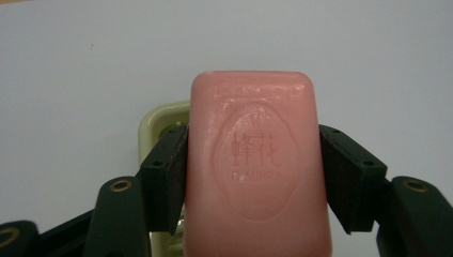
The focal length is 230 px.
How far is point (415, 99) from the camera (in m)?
0.204
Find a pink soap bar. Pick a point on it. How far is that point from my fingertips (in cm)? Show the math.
Where the fingertips would meet: pixel (246, 144), depth ~ 11.4 cm
Pink soap bar: pixel (256, 201), depth ~ 7.6 cm
Forward = object depth - fingertip depth = 7.6 - 11.4 = -3.8 cm
Right of the fingertips ~ 0.0 cm
Down from the fingertips ~ 1.6 cm
Distance = sqrt(forward**2 + right**2 + down**2) = sqrt((-3.8)**2 + 0.0**2 + 1.6**2) = 4.1 cm
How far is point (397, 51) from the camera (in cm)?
23.3
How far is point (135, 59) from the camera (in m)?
0.213
